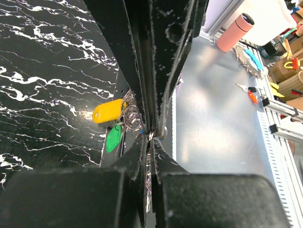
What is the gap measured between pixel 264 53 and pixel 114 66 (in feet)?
9.72

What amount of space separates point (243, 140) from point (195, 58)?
1.036 ft

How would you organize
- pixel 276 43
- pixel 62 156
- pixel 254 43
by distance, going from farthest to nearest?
pixel 276 43
pixel 254 43
pixel 62 156

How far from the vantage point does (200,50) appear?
2.238 ft

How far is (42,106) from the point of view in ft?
1.22

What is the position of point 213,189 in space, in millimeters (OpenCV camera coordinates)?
(11, 13, 33)

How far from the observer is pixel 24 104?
0.36 meters

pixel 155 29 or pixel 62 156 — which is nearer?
pixel 155 29

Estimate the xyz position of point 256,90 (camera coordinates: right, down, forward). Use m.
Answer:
(0.409, -0.096, 0.715)

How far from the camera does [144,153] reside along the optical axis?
0.10 metres

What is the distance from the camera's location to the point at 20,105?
355 mm

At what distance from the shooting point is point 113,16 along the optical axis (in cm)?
8.6

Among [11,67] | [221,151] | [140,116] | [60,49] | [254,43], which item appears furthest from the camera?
[254,43]

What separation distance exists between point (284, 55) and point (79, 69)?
11.304 feet

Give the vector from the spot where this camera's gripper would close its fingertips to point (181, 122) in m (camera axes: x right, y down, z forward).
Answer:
(0.082, -0.002, 0.348)

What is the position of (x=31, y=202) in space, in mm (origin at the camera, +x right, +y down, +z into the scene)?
(-21, 15, 31)

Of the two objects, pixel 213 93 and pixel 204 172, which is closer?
pixel 204 172

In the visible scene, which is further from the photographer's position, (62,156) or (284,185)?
(284,185)

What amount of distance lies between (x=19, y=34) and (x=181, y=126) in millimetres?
445

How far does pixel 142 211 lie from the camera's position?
73mm

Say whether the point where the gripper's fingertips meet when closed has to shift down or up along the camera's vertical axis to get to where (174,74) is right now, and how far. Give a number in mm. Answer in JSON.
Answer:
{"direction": "up", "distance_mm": 43}

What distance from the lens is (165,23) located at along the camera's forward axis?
0.270 ft

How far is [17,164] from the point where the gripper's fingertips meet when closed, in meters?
0.29

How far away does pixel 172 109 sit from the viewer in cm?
50.4

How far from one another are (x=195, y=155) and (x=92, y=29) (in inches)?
17.58

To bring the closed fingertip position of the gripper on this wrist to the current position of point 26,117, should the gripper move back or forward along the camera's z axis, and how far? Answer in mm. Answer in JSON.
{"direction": "forward", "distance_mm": 201}

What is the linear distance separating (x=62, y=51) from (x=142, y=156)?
17.44 inches
